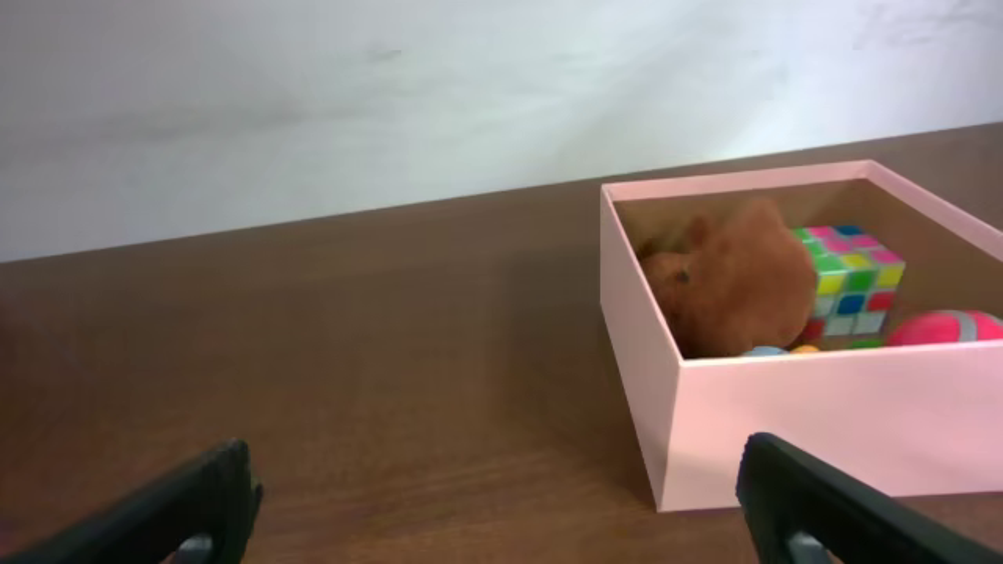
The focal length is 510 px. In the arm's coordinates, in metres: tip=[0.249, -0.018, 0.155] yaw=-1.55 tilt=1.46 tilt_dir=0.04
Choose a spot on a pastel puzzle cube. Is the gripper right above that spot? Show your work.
Pastel puzzle cube: pixel (858, 267)
Spot straight below the gripper: below the image
Error right in the image ≈ 0.216 m
Error up in the image ≈ 0.215 m
Image right, in the arm's axes = (cos(yaw), sin(yaw)) = (cos(-1.55), sin(-1.55)) = (0.021, -1.000)
Image up, in the arm's axes = (-sin(yaw), cos(yaw)) = (1.000, 0.021)
Move = error right × image right + error up × image up = 0.216 × (0.021, -1.000) + 0.215 × (1.000, 0.021) = (0.220, -0.211) m
Goal = tip + move = (0.249, -0.018) + (0.220, -0.211) = (0.469, -0.229) m
Length of the move = √(0.220² + (-0.211)²) = 0.305 m
Lined up (within 0.02 m)? 0.305 ≥ 0.02, so no
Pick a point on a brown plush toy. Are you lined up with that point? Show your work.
Brown plush toy: pixel (732, 287)
Spot straight below the gripper: below the image
Error right in the image ≈ 0.125 m
Error up in the image ≈ 0.186 m
Image right, in the arm's axes = (cos(yaw), sin(yaw)) = (cos(-1.55), sin(-1.55)) = (0.021, -1.000)
Image up, in the arm's axes = (-sin(yaw), cos(yaw)) = (1.000, 0.021)
Move = error right × image right + error up × image up = 0.125 × (0.021, -1.000) + 0.186 × (1.000, 0.021) = (0.189, -0.121) m
Goal = tip + move = (0.249, -0.018) + (0.189, -0.121) = (0.438, -0.139) m
Length of the move = √(0.189² + (-0.121)²) = 0.224 m
Lined up (within 0.02 m)? 0.224 ≥ 0.02, so no
